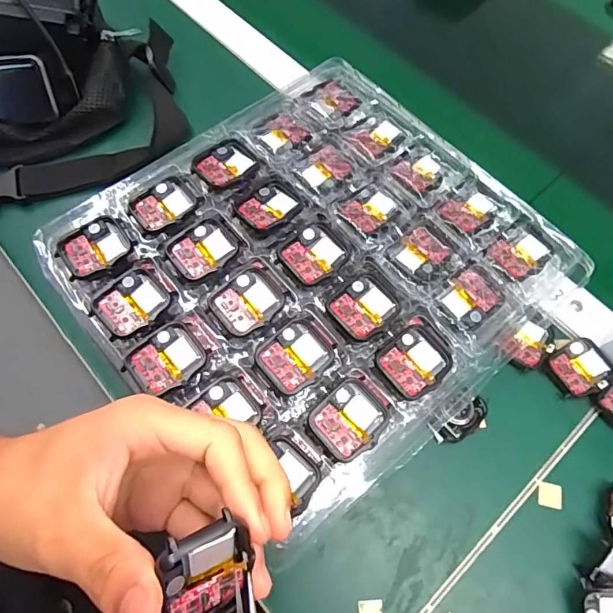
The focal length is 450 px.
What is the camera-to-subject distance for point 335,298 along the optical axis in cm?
29.9

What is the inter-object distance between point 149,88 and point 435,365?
379 mm

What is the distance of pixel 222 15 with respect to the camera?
0.599m

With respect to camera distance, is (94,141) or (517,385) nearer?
(517,385)

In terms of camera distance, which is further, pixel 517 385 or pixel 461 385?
pixel 517 385

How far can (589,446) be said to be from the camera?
0.330 metres

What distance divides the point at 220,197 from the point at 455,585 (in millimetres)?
307

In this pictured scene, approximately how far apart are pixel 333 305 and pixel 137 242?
0.141 m

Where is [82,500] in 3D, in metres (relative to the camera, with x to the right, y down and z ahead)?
(-0.089, 0.077, 0.181)

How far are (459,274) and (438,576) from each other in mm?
201

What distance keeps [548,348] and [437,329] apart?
11.4 centimetres

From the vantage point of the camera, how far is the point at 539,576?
11.74 inches

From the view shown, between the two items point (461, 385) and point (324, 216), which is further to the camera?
point (324, 216)

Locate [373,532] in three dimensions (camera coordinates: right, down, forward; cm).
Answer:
(4.6, 15.3, 30.8)

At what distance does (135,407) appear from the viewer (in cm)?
20.2

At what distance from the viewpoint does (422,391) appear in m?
0.280

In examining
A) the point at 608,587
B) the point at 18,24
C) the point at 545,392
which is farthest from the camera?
the point at 18,24

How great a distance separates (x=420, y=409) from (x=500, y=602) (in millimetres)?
137

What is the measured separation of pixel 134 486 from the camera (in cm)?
22.2

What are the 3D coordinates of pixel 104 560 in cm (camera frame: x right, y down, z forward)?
(-7.2, 9.1, 16.3)

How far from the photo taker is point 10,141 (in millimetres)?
415

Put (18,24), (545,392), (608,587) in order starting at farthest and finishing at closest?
(18,24)
(545,392)
(608,587)

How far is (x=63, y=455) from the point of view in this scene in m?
0.190
